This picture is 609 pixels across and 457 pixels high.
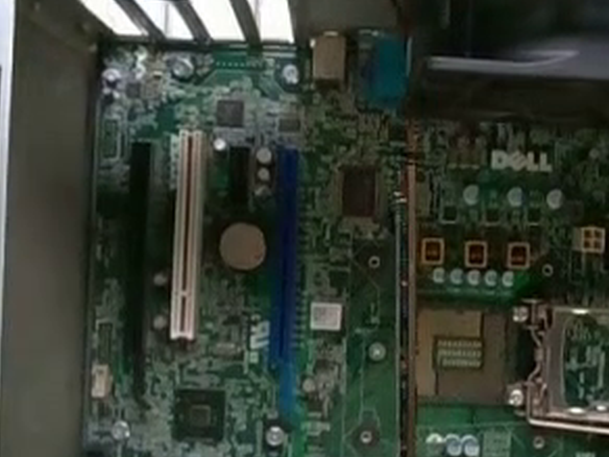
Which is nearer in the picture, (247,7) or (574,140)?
(247,7)

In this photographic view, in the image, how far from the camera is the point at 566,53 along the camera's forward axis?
212mm

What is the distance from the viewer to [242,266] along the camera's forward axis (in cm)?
35.3

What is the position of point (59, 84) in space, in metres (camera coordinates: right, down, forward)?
(-0.094, -0.055, 0.322)

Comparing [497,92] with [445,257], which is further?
[445,257]

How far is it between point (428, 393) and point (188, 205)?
0.129 metres

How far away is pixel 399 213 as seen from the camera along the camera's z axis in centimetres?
35.3

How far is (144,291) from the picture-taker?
0.349m

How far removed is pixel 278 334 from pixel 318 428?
0.045 m

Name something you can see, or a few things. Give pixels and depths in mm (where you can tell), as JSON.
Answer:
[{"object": "motherboard", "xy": [305, 259], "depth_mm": 357}, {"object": "ram", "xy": [405, 341]}]

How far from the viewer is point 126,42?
35.8 centimetres

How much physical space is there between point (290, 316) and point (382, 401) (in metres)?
0.055

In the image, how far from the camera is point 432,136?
35.5 cm

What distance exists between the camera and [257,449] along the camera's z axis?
0.357m

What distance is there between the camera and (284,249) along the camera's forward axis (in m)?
0.352

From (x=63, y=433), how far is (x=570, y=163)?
241 mm

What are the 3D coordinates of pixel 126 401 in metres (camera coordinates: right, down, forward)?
(-0.077, 0.075, 0.358)

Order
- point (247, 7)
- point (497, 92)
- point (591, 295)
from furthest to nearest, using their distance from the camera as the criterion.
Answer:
1. point (591, 295)
2. point (247, 7)
3. point (497, 92)
